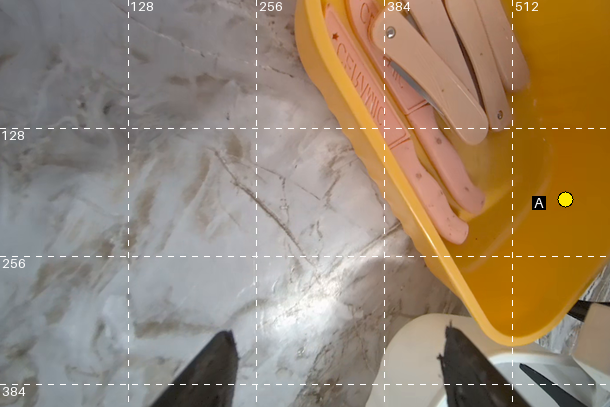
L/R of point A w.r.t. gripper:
right
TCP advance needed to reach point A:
13 cm
